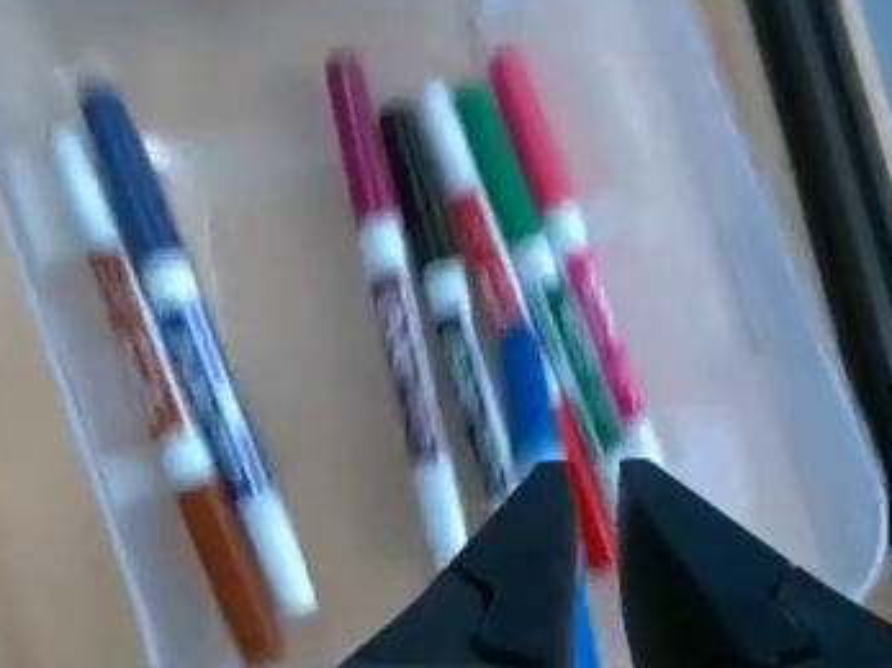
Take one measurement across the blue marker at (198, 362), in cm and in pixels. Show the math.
Real size ~ 13.3 cm
Endpoints: (91, 84), (295, 614)
Size in pixels = sqrt((295 - 91)**2 + (614 - 84)**2) = 568 px
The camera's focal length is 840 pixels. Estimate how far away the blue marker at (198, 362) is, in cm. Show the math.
Distance from the camera = focal length * real size / size in pixels = 840 * 13.3 / 568 = 19.7 cm
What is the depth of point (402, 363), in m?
0.21
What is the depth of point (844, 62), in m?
0.25
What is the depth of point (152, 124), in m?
0.21
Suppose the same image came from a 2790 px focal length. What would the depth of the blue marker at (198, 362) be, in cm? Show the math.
Distance from the camera = focal length * real size / size in pixels = 2790 * 13.3 / 568 = 65.3 cm
